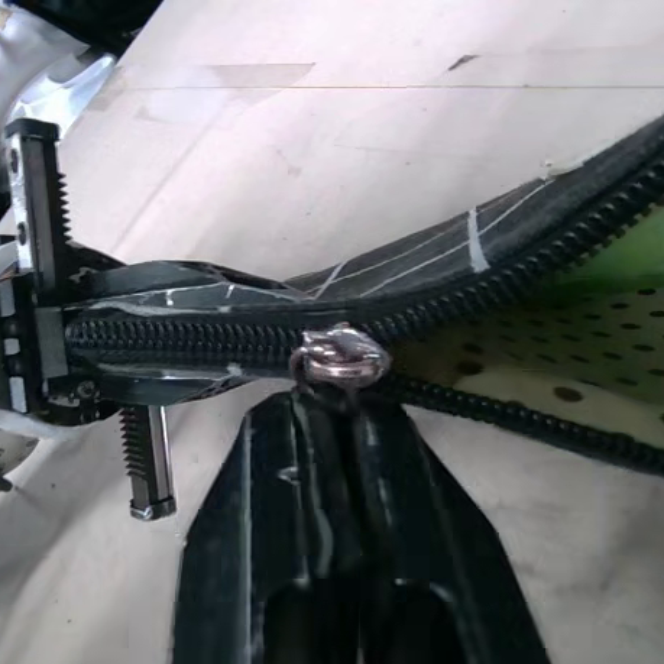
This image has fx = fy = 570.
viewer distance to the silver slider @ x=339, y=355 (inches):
3.0
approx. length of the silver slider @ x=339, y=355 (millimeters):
13
